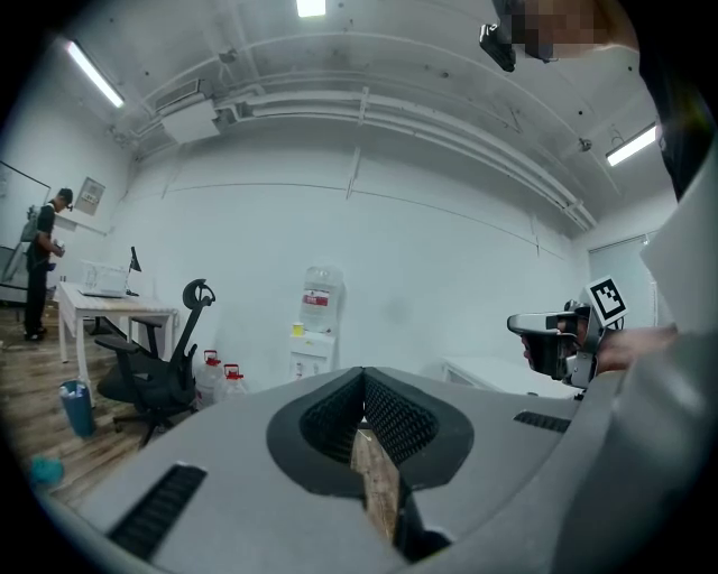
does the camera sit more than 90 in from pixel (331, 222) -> nope
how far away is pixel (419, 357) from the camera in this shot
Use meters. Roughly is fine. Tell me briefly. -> The estimated depth of pixel (419, 357) from the camera is 1.34 m.
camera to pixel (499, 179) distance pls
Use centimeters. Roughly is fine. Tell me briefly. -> The distance from the camera to pixel (499, 179) is 165 cm.
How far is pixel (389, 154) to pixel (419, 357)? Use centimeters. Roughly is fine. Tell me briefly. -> The distance of pixel (389, 154) from pixel (419, 357) is about 208 cm.
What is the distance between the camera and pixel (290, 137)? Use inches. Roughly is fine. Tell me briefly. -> In this image, the depth of pixel (290, 137) is roughly 60 in.
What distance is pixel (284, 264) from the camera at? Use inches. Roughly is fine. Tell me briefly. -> Along the camera's viewing axis, pixel (284, 264) is 54 in out.
